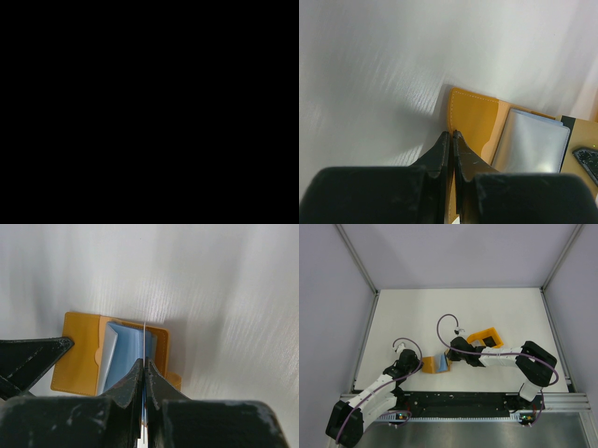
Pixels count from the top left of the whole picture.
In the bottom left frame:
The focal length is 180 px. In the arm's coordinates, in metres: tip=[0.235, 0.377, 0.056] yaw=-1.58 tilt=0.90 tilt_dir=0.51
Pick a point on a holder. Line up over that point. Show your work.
Holder: at (79, 359)
Where the gripper would land: (162, 354)
Error right in the image ≈ -0.112 m
Error up in the image ≈ -0.020 m
Image right, in the arm's axes = (cos(yaw), sin(yaw)) = (cos(-1.58), sin(-1.58)) = (-0.009, -1.000)
Image up, in the arm's axes = (-sin(yaw), cos(yaw)) = (1.000, -0.009)
Move = error right × image right + error up × image up = -0.112 × (-0.009, -1.000) + (-0.020) × (1.000, -0.009) = (-0.019, 0.112) m
Target = tip + move = (0.235, 0.377) + (-0.019, 0.112) = (0.216, 0.489) m
Distance to move = √((-0.019)² + 0.112²) = 0.114 m
Lined up before moving (within 0.02 m)? 0.114 ≥ 0.02, so no
